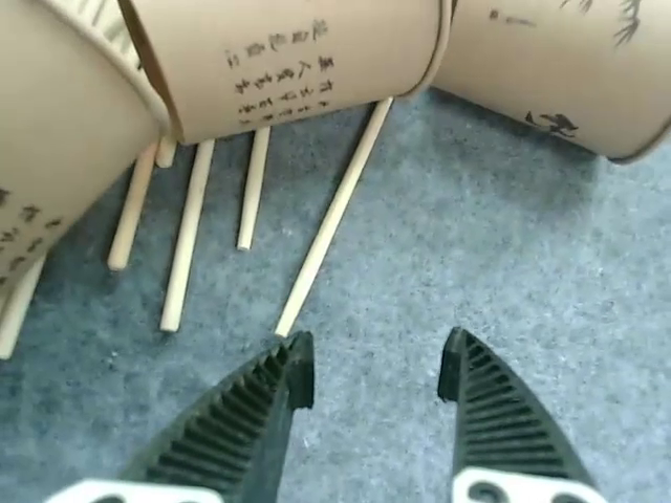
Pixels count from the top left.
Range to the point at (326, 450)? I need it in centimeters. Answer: approximately 15.4 cm
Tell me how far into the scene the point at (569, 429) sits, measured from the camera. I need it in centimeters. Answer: approximately 16.9 cm
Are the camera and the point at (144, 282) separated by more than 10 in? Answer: nope
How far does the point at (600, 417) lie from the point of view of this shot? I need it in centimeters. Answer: approximately 17.2 cm
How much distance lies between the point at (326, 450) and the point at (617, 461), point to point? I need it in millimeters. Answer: approximately 104 mm
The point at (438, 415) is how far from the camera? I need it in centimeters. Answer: approximately 16.2 cm
